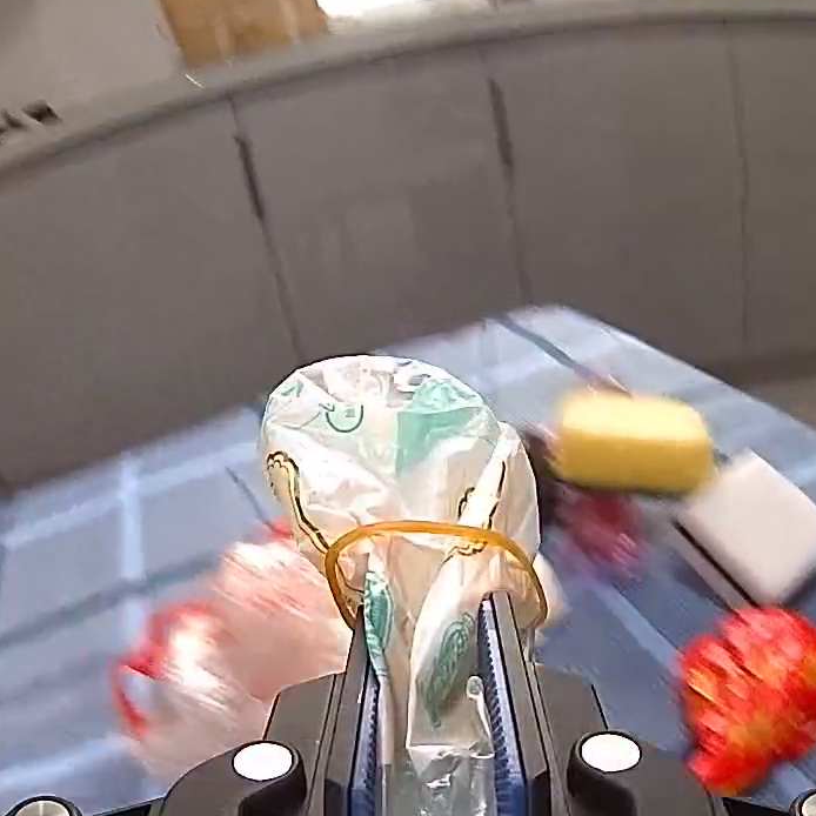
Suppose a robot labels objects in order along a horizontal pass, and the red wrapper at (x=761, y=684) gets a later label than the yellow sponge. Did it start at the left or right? left
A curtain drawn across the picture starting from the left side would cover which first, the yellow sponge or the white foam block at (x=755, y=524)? the yellow sponge
